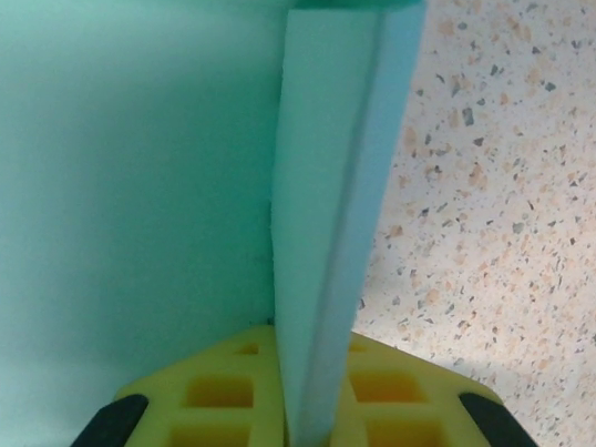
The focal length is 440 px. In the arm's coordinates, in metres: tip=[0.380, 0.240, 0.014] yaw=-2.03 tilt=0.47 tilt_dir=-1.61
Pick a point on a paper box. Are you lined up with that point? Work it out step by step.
Paper box: pixel (94, 170)
Where the gripper would land: (289, 329)
Gap right in the picture ≈ -0.035 m
Gap up in the picture ≈ 0.042 m
Picture right, in the arm's axes = (cos(yaw), sin(yaw)) = (cos(-2.03), sin(-2.03)) = (-0.443, -0.896)
Picture up, in the arm's axes = (-sin(yaw), cos(yaw)) = (0.896, -0.443)
Move = gap right · picture right + gap up · picture up = -0.035 · (-0.443, -0.896) + 0.042 · (0.896, -0.443) = (0.053, 0.013) m
New position = tip + move = (0.380, 0.240) + (0.053, 0.013) = (0.433, 0.253) m
Length of the move = √(0.053² + 0.013²) = 0.055 m
Lined up (within 0.02 m)? 0.055 ≥ 0.02, so no
